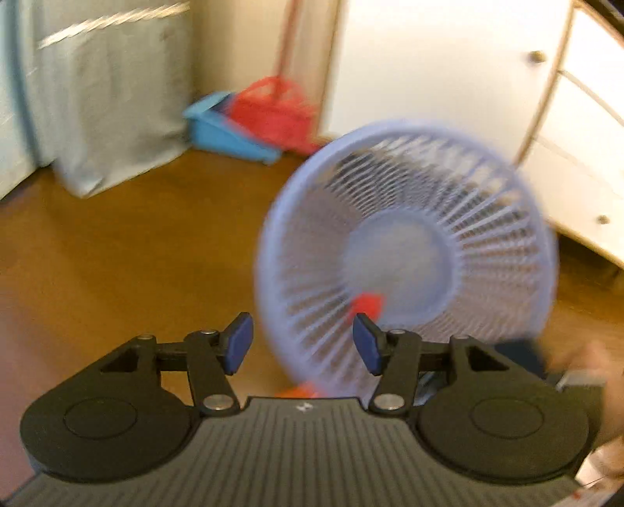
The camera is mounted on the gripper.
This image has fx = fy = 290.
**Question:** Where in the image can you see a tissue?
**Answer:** Not in view

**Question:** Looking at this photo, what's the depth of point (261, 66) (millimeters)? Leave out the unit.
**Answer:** 627

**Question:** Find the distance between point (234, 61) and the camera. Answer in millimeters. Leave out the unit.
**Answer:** 627

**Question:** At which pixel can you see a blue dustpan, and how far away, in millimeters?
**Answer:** (226, 128), 612 mm

